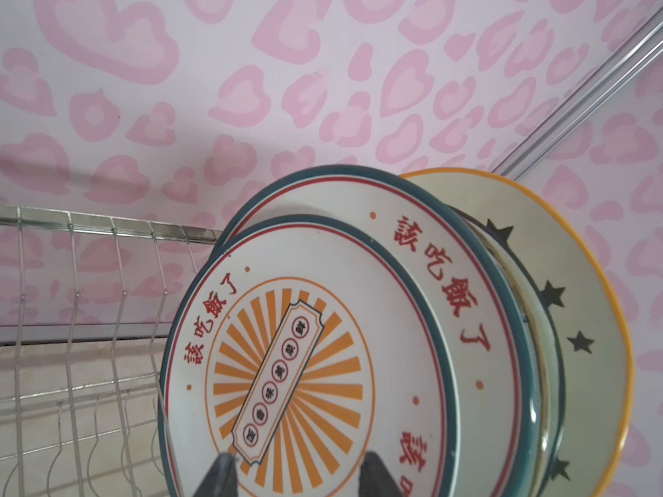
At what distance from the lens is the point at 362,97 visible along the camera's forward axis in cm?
43.2

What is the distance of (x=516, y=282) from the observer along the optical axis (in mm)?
188

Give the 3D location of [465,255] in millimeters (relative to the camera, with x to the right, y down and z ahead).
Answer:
(55, 3, 157)

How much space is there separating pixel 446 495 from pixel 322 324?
0.085m

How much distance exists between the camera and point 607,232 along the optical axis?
0.574m

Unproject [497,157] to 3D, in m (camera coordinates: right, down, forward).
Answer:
(0.270, -0.139, 0.634)

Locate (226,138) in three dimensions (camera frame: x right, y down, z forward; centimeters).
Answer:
(-11.6, -11.1, 38.7)

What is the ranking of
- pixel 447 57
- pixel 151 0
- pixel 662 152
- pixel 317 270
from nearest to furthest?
pixel 317 270 → pixel 151 0 → pixel 447 57 → pixel 662 152

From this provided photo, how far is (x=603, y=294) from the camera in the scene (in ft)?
0.586

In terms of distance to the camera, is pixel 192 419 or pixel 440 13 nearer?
pixel 192 419

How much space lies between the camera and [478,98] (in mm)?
517

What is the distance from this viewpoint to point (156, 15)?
0.283 meters

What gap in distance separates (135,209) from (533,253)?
386 millimetres

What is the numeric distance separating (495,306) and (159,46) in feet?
1.033

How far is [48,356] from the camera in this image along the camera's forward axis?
0.417 m

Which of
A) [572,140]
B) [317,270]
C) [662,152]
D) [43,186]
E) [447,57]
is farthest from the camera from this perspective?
[572,140]

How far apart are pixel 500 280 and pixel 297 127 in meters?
0.325

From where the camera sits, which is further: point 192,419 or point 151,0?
point 151,0

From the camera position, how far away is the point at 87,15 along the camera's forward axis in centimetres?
26.1

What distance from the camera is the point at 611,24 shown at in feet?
1.715

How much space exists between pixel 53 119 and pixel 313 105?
0.824ft

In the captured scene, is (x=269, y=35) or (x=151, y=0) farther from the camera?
(x=269, y=35)

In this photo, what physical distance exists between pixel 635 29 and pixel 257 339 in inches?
25.81
